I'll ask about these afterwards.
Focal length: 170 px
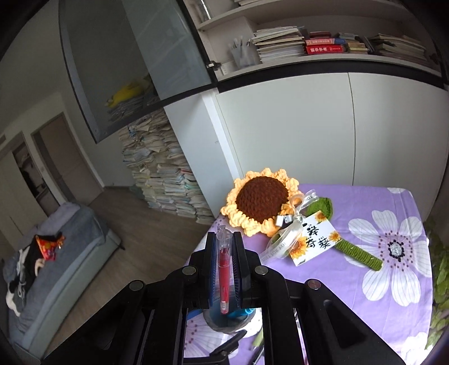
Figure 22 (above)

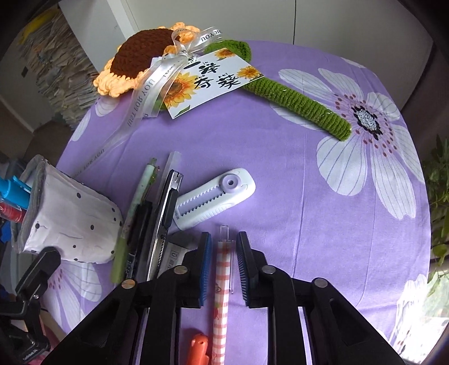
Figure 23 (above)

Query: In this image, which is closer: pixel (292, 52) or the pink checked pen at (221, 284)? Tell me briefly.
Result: Pretty sure it's the pink checked pen at (221, 284).
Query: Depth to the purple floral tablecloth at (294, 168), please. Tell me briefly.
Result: I'd estimate 5.6 inches.
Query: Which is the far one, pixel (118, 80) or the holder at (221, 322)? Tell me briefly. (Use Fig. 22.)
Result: Looks like pixel (118, 80).
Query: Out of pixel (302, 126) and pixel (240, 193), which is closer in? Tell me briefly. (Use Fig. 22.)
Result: Pixel (240, 193) is closer to the camera.
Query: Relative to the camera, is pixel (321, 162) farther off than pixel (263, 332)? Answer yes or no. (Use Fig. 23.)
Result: yes
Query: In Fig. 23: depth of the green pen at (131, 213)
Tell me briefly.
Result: It's roughly 5.4 inches from the lens.
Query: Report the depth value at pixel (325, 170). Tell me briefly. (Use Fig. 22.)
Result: That's 24.2 inches.
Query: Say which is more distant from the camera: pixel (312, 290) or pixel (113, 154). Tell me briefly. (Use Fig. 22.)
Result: I think pixel (113, 154).
